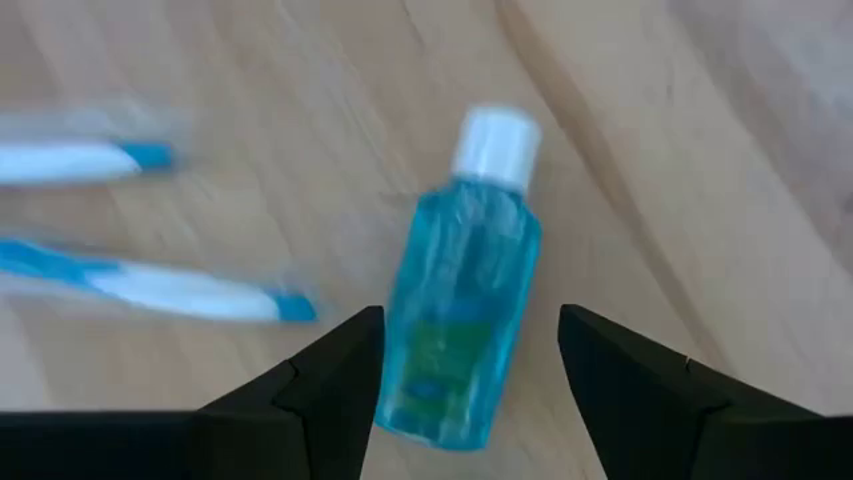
end effector lateral offset to the white cap: right by 0.9 cm
jaw tips to the white cap forward along the tool axis: 3.1 cm
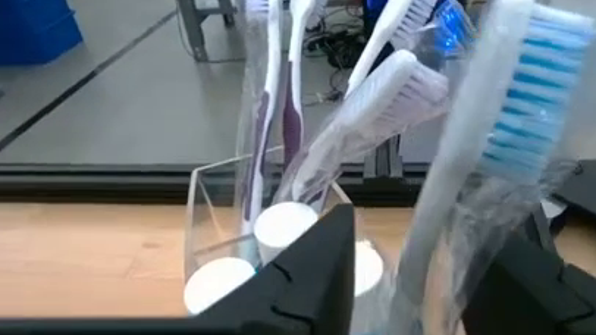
end effector lateral offset to the wrapped blue-bristled toothbrush near column 514, row 94: right by 1.4 cm
